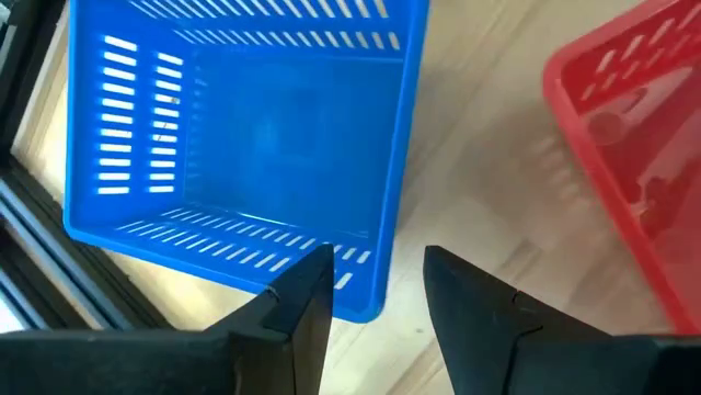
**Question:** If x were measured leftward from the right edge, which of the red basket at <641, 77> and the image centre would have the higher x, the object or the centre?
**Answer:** the centre

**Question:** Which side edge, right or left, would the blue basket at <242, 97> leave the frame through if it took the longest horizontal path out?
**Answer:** right

